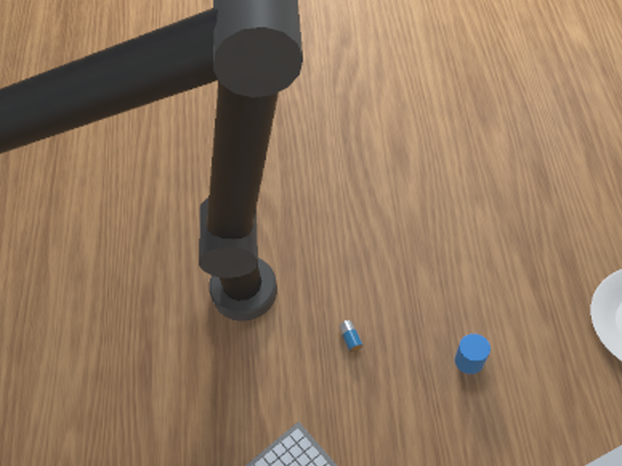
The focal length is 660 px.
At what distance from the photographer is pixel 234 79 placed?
2.396 ft

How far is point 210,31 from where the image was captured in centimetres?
71.8

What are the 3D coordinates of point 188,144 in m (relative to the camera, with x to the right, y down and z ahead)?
(-0.268, -0.192, 1.448)

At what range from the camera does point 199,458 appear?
1.071m

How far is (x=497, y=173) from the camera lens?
1.357 metres

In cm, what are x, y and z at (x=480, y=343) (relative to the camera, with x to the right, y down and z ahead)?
(27.2, 18.1, 110.1)

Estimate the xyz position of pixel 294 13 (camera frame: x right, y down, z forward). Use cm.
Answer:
(-2.0, -22.9, 72.2)

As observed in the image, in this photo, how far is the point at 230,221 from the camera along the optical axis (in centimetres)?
98.2

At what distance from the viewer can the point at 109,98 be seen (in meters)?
0.758

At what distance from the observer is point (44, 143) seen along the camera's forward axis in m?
1.478

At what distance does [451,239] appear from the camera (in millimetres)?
1281

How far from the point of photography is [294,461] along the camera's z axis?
1047 mm
